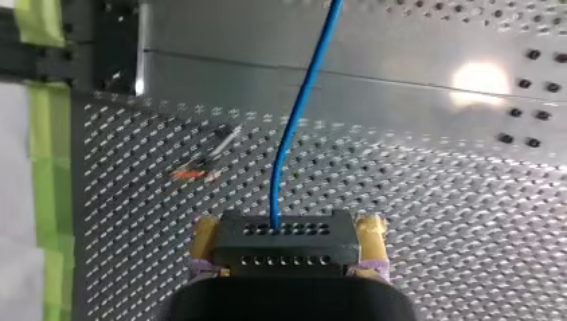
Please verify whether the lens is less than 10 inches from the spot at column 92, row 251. Nope
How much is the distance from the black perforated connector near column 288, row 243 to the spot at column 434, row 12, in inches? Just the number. 15.1
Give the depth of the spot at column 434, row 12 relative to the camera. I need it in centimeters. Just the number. 42.0
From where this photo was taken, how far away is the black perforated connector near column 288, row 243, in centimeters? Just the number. 11.3
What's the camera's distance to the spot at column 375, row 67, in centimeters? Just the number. 43.9
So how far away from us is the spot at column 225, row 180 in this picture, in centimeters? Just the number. 48.7
